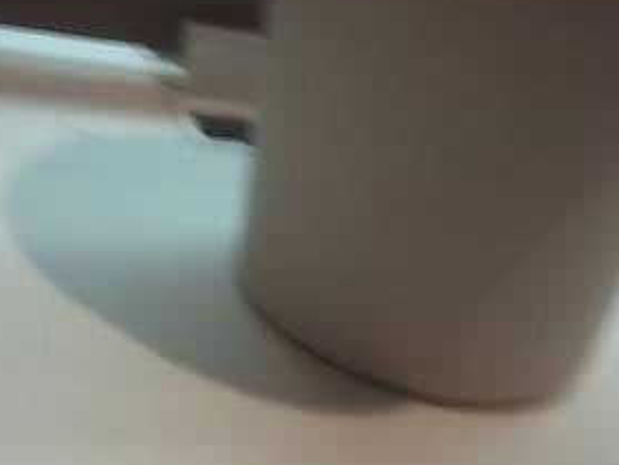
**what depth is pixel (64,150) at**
63.3 cm.

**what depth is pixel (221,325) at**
48.4 cm.

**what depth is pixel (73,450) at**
37.5 cm.

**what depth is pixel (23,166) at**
59.7 cm.

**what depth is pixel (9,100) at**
68.9 cm.

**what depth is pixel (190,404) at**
41.9 cm.

